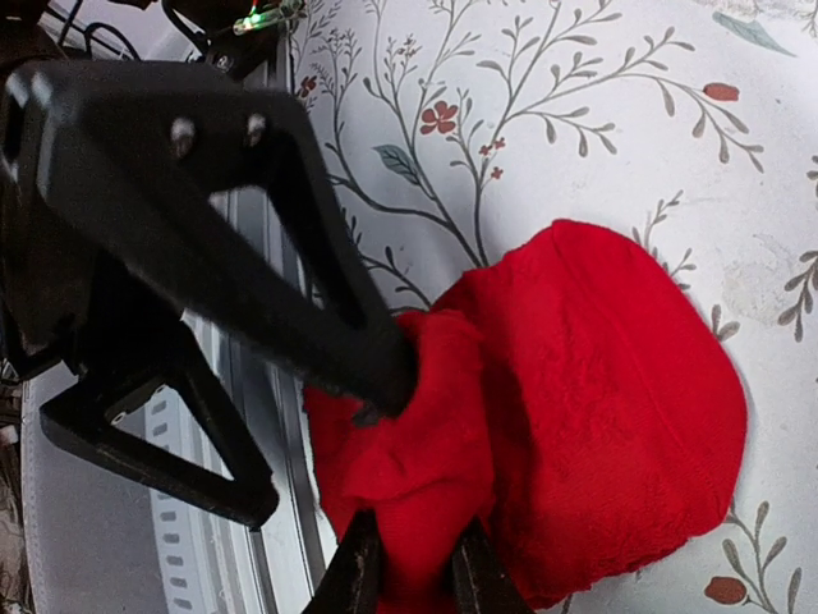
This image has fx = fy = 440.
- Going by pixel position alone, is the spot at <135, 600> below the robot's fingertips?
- yes
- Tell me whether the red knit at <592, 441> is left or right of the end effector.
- right
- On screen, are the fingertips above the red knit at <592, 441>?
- no
